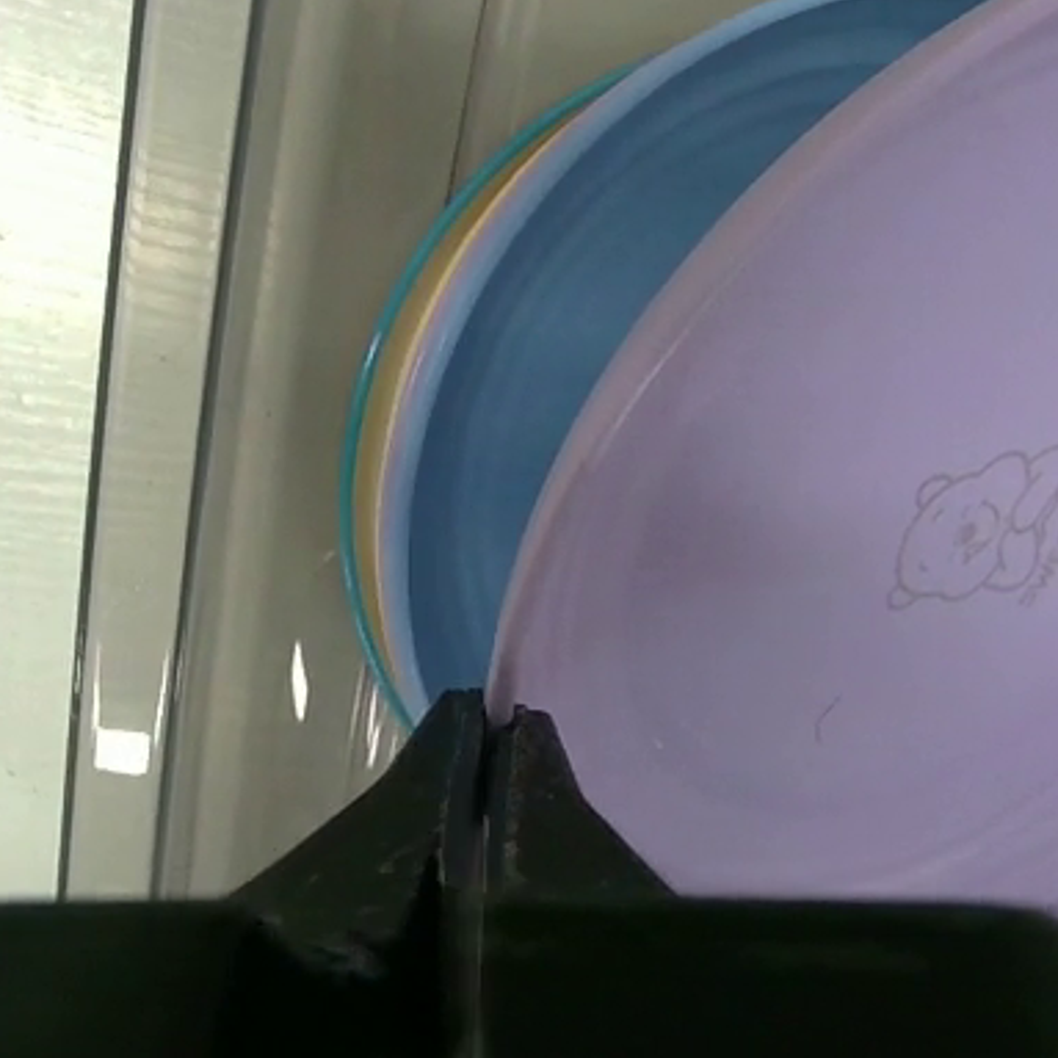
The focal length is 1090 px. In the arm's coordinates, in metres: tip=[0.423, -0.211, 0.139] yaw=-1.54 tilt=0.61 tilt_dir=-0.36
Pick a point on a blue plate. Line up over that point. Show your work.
Blue plate: at (567, 346)
Where the gripper would land: (418, 583)
Gap right in the picture ≈ 0.033 m
Gap up in the picture ≈ 0.044 m
Picture right, in the arm's axes = (cos(yaw), sin(yaw)) = (cos(-1.54), sin(-1.54)) = (0.031, -1.000)
Picture up, in the arm's axes = (-sin(yaw), cos(yaw)) = (1.000, 0.031)
Move = gap right × picture right + gap up × picture up = 0.033 × (0.031, -1.000) + 0.044 × (1.000, 0.031) = (0.045, -0.032) m
Target = tip + move = (0.423, -0.211) + (0.045, -0.032) = (0.468, -0.243) m
Distance to move = √(0.045² + (-0.032)²) = 0.055 m
Lined up before moving (within 0.02 m)? 0.055 ≥ 0.02, so no
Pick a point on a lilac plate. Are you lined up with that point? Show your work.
Lilac plate: at (982, 484)
Where the gripper would land: (418, 583)
Gap right in the picture ≈ 0.079 m
Gap up in the picture ≈ 0.029 m
Picture right, in the arm's axes = (cos(yaw), sin(yaw)) = (cos(-1.54), sin(-1.54)) = (0.031, -1.000)
Picture up, in the arm's axes = (-sin(yaw), cos(yaw)) = (1.000, 0.031)
Move = gap right × picture right + gap up × picture up = 0.079 × (0.031, -1.000) + 0.029 × (1.000, 0.031) = (0.031, -0.078) m
Target = tip + move = (0.423, -0.211) + (0.031, -0.078) = (0.454, -0.289) m
Distance to move = √(0.031² + (-0.078)²) = 0.084 m
Lined up (within 0.02 m)? 0.084 ≥ 0.02, so no
